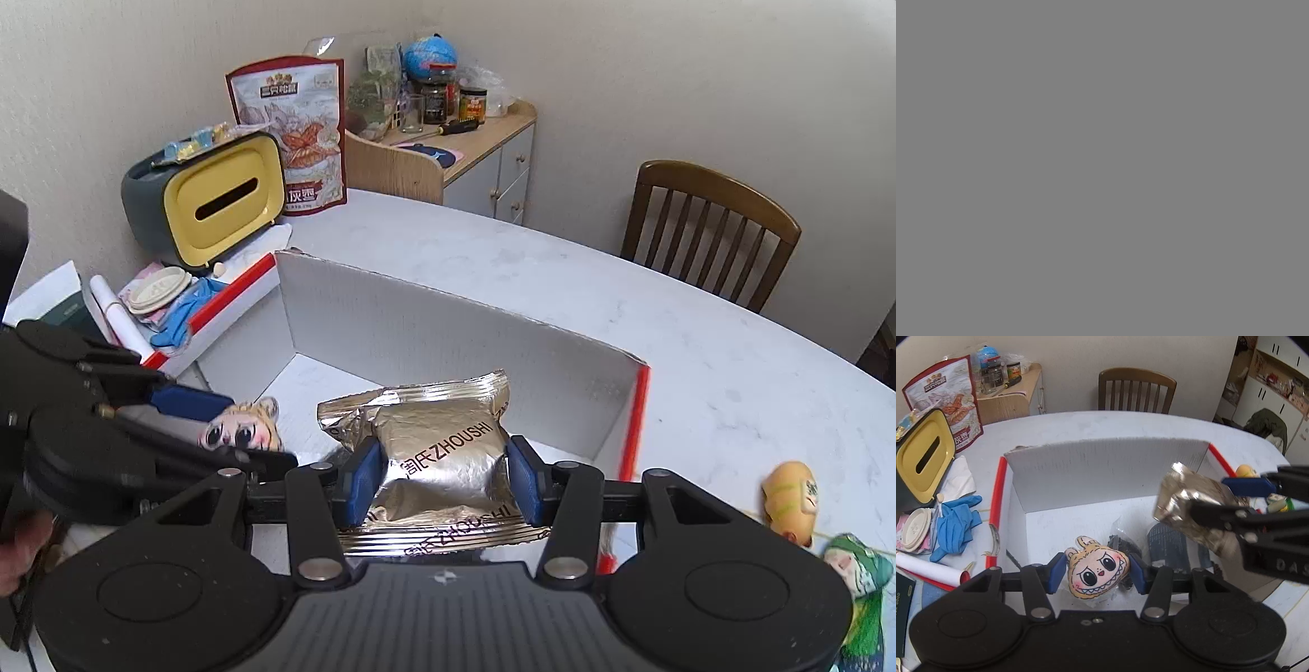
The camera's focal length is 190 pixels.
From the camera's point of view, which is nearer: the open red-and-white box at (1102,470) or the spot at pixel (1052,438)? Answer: Pretty sure it's the open red-and-white box at (1102,470).
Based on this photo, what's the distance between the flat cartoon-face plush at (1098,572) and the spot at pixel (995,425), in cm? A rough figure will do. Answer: Best guess: 49 cm.
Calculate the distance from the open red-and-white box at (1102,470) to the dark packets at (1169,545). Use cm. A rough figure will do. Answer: Estimated: 12 cm.
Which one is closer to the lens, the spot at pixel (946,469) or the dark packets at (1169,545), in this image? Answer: The closer one is the dark packets at (1169,545).
